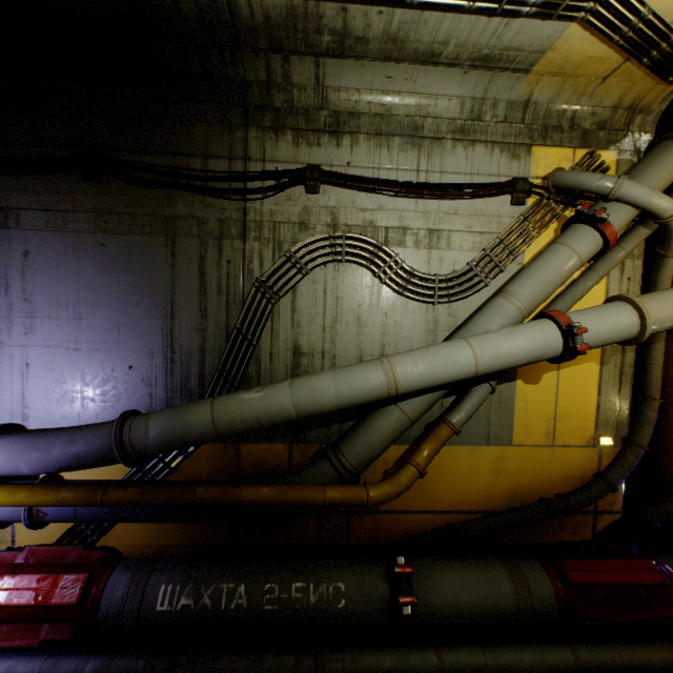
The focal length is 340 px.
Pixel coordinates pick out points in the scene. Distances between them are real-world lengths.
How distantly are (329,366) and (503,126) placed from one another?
170 inches

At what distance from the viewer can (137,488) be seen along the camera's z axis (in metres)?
3.88

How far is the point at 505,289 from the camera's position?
4.48 m

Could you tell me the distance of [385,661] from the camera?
11.5 ft

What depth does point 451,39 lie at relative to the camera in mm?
3963

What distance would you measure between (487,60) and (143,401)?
21.2 ft

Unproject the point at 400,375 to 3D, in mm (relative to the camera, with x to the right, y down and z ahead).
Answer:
(715, 443, 3779)

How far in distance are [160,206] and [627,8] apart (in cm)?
576

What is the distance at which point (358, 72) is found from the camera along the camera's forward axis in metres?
4.48

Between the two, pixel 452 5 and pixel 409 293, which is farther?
pixel 409 293

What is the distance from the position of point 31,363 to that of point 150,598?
138 inches

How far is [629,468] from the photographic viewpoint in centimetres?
500

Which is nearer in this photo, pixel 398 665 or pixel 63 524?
pixel 398 665

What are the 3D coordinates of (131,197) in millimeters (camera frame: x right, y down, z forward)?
(-2833, -1930, 4660)

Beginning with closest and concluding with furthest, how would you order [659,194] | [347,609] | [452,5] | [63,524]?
[452,5]
[347,609]
[659,194]
[63,524]

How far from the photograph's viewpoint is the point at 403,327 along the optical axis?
4.98 metres

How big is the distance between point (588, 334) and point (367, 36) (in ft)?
14.2

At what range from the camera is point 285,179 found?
15.6 ft

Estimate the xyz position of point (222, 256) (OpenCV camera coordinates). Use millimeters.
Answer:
(-1620, -1142, 4777)

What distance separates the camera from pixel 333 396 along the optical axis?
3.75 m

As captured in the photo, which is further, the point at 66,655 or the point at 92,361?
the point at 92,361

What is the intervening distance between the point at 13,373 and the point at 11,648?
3.19 m

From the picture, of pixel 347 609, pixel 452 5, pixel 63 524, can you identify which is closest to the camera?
pixel 452 5
